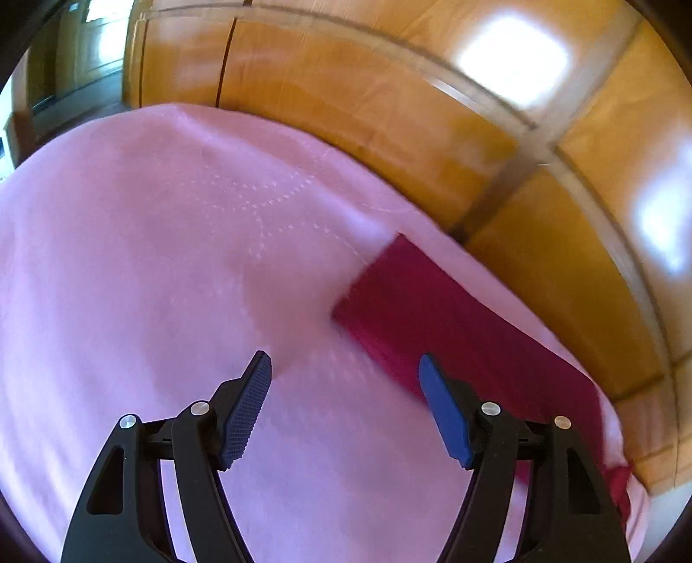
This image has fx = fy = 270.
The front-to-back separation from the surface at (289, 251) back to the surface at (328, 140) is 9 centimetres.
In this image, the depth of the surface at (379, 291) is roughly 16 centimetres.
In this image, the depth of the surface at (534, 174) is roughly 17 centimetres.
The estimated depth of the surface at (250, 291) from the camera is 13 centimetres.
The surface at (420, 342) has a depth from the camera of 15 centimetres.
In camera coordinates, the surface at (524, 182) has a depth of 18 centimetres.
